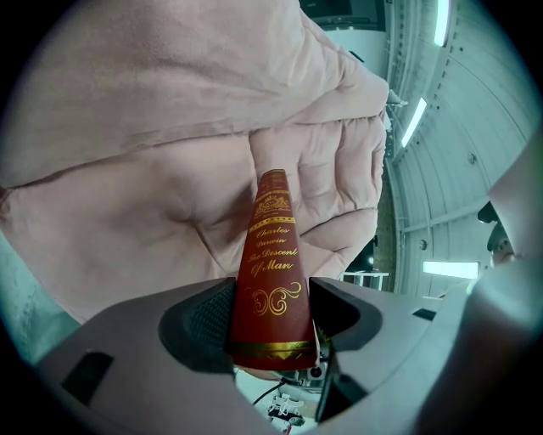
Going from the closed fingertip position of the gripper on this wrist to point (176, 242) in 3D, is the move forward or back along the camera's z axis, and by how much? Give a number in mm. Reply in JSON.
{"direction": "forward", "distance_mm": 23}

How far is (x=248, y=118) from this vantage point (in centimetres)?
12.9

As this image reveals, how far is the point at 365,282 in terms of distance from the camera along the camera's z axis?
2.263m

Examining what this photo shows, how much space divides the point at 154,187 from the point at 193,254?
0.115m

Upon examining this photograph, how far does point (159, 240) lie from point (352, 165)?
0.503 m

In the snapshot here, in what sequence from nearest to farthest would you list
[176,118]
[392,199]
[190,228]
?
[176,118]
[190,228]
[392,199]

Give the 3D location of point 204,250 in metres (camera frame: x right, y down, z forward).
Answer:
(-0.121, 0.062, 0.206)

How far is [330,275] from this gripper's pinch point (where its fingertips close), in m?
0.333

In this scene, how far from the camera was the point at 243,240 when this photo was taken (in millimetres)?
290

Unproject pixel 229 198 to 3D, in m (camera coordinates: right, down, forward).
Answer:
(-0.076, -0.029, 0.217)

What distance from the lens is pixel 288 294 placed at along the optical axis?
0.070m

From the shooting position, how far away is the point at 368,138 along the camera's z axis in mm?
318

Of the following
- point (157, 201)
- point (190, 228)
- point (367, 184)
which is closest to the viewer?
point (157, 201)

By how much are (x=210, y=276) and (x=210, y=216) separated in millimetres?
111

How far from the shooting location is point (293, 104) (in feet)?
0.513

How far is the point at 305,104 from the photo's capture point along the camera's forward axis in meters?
0.181

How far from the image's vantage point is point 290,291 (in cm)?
7.2

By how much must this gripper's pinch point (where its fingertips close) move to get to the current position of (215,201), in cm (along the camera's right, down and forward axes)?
(-9.7, -7.4, 7.9)

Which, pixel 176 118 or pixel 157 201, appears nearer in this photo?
pixel 176 118

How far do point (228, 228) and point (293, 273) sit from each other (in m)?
0.194

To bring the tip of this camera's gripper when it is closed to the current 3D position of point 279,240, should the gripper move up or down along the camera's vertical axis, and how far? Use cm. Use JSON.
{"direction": "up", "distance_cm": 3.4}

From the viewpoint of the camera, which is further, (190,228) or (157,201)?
(190,228)

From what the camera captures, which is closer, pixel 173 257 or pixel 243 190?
pixel 173 257

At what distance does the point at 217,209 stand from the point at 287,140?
22.9cm

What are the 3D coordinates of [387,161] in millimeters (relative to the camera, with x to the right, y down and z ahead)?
(3159, -1470, 2721)

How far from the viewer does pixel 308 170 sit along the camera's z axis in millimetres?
369
